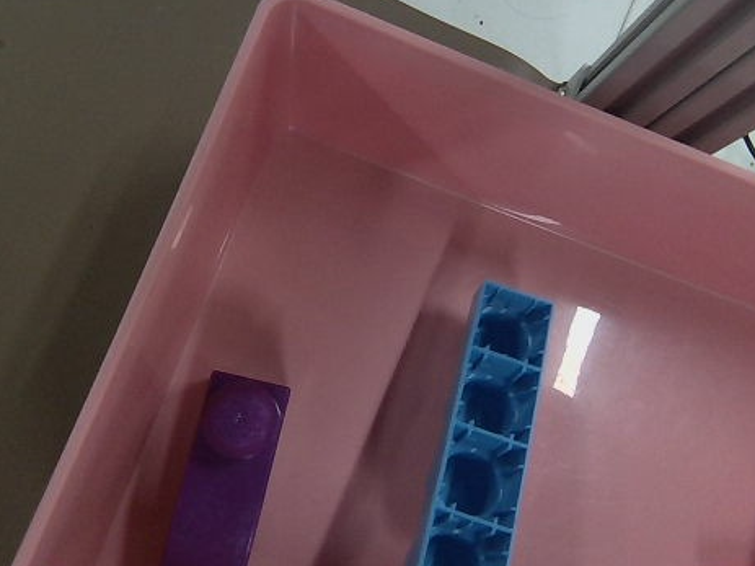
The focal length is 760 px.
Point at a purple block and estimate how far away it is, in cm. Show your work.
Position in the image: (222, 493)
Opposite edges: (179, 494), (260, 516)
Apparent span = sqrt((260 - 179)^2 + (516 - 494)^2) = 84 px
Real span: about 3.0 cm
Depth = focal length * real span / apparent span = 760 * 3.0 / 84 = 27.1 cm
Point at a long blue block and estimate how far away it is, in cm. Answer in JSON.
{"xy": [480, 470], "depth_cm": 30.3}
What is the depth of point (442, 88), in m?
0.287
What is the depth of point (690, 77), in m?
0.297
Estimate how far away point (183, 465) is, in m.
0.312
